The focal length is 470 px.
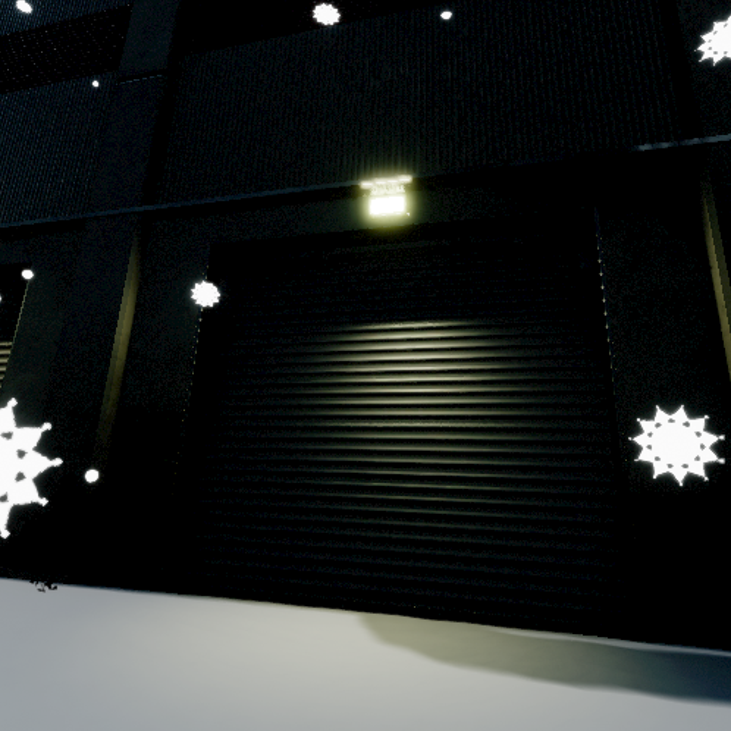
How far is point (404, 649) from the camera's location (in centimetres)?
371

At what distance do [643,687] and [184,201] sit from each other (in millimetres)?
7004

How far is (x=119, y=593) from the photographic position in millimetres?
5152

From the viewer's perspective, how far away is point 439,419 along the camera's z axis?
549 centimetres

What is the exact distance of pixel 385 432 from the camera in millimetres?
5613

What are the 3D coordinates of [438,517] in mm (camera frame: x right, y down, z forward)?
(806, 1668, 5244)

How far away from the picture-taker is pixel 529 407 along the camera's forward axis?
17.3 feet

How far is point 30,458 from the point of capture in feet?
2.19

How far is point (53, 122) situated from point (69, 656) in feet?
27.5

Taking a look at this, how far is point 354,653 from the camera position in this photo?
3.59 meters

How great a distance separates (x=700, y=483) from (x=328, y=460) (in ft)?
12.5

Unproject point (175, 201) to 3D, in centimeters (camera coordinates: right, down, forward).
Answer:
(-279, -242, 684)

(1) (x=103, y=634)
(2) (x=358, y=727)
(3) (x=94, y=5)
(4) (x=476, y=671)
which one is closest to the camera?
(2) (x=358, y=727)

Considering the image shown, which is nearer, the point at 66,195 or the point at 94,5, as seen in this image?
the point at 66,195

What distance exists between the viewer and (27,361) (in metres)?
6.77

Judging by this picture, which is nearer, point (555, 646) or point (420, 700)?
point (420, 700)

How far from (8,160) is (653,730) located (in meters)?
10.9

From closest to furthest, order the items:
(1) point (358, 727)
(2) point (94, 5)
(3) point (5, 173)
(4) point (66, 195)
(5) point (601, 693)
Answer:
(1) point (358, 727), (5) point (601, 693), (4) point (66, 195), (3) point (5, 173), (2) point (94, 5)

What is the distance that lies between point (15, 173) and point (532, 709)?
394 inches

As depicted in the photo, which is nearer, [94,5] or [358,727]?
[358,727]

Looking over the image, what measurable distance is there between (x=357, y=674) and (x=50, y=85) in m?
10.3

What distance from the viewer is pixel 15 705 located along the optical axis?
8.67ft

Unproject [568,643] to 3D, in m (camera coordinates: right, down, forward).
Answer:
(1.69, 2.30, 3.98)
